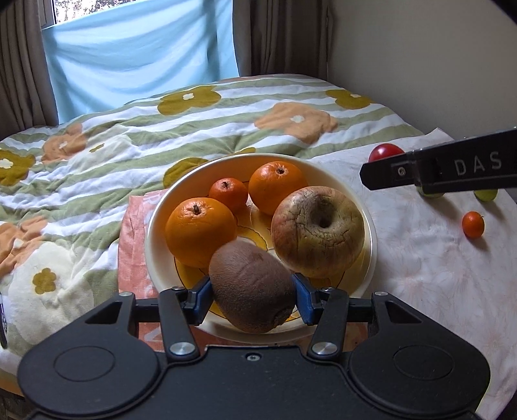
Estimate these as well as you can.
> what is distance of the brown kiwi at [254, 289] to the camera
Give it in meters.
0.118 meters
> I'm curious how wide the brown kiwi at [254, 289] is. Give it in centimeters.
5.6 centimeters
